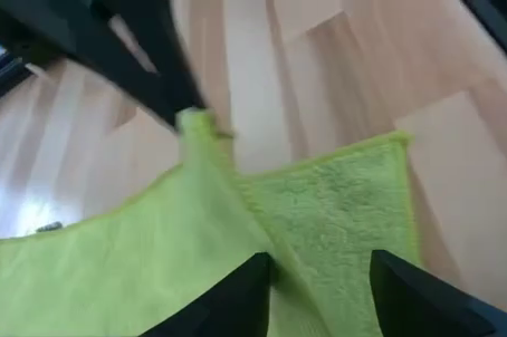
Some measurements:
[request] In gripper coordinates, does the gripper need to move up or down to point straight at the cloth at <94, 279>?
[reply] down
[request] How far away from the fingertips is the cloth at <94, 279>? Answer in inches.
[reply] 6.6 in
